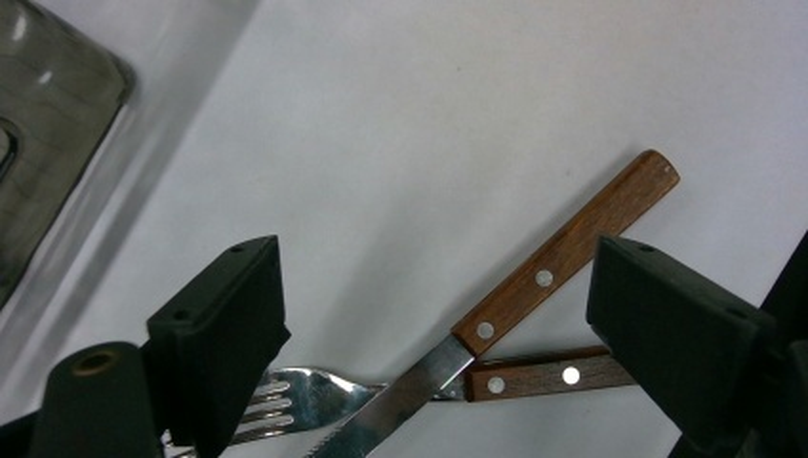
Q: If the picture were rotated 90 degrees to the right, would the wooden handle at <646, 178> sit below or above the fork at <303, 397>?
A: below
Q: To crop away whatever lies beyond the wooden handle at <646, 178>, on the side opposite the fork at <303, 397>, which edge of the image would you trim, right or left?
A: right
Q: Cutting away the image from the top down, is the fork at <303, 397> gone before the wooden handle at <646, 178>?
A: no
